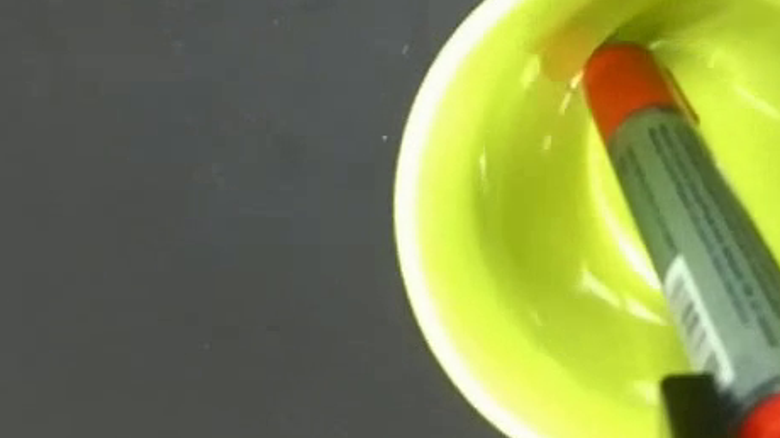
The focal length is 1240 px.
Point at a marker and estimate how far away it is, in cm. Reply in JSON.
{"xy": [709, 238], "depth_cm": 18.3}
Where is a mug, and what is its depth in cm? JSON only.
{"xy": [424, 228], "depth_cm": 20.3}
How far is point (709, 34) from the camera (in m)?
0.25
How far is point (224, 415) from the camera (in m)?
0.35
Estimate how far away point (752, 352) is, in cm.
16.2
